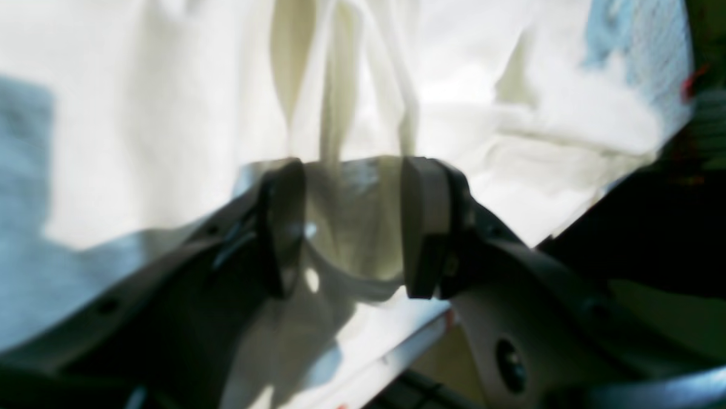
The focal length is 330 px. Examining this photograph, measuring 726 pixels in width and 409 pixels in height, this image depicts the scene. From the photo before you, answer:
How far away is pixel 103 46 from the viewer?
0.085 m

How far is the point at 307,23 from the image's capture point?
112mm

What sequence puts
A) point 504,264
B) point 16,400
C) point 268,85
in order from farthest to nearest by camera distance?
point 268,85 > point 504,264 > point 16,400

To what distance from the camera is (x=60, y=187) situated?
84mm

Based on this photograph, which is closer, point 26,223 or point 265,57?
point 26,223

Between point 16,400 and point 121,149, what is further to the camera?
point 121,149

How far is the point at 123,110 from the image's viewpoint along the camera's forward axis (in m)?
0.090

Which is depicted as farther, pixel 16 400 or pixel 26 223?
pixel 26 223

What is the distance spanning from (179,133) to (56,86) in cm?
2.9

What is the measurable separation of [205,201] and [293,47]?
0.060 metres

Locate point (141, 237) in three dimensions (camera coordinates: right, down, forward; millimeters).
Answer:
(-65, 10, 96)

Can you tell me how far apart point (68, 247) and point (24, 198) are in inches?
0.62

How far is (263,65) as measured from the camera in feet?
0.364

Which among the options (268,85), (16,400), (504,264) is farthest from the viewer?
(268,85)

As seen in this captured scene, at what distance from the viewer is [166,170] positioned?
98mm

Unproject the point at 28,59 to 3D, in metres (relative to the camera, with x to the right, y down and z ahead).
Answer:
(-0.080, -0.035, 0.077)

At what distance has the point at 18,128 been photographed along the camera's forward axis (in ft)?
0.253

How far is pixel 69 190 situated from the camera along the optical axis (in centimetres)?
8.5

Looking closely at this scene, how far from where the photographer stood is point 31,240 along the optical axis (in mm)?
81

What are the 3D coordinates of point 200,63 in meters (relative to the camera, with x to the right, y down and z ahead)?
(-0.049, -0.043, 0.099)

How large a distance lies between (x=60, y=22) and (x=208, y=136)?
4.2cm

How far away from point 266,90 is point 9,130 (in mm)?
65
